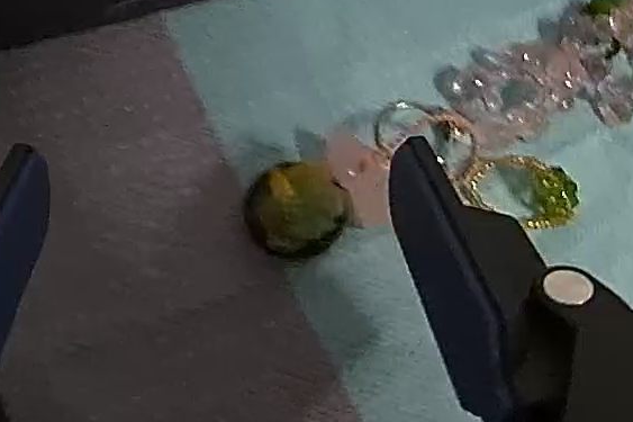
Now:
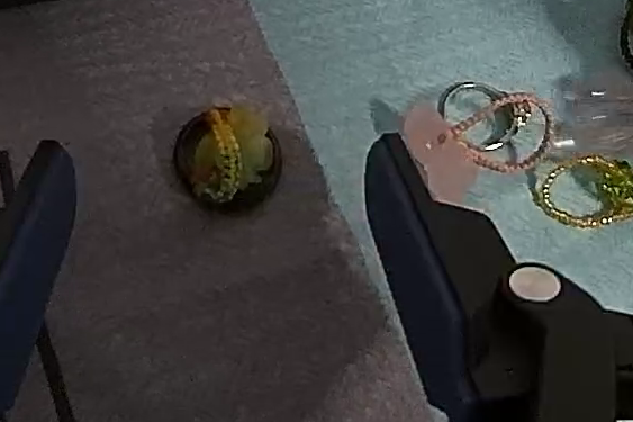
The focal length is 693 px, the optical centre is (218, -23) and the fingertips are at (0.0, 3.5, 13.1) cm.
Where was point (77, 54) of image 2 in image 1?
[10, 104]
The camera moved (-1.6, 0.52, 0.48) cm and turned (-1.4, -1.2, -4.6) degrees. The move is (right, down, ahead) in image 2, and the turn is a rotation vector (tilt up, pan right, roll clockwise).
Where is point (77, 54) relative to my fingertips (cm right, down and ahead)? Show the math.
In image 1: (10, 104)
Lens distortion: too large to triangulate
Depth by eye ≈ 15.3 cm
Right of the camera = (x − centre x) × depth ÷ focal length = (77 − 218) × 15.3 ÷ 693 = -3.1 cm
Down from the camera = (y − centre y) × depth ÷ focal length = (54 − (-23)) × 15.3 ÷ 693 = 1.7 cm
Offset = (right, down, depth) − fingertips = (-3.1, 1.7, 15.3) − (0.0, 3.5, 13.1) = (-3.1, -1.8, 2.2) cm
Between the fingers? no
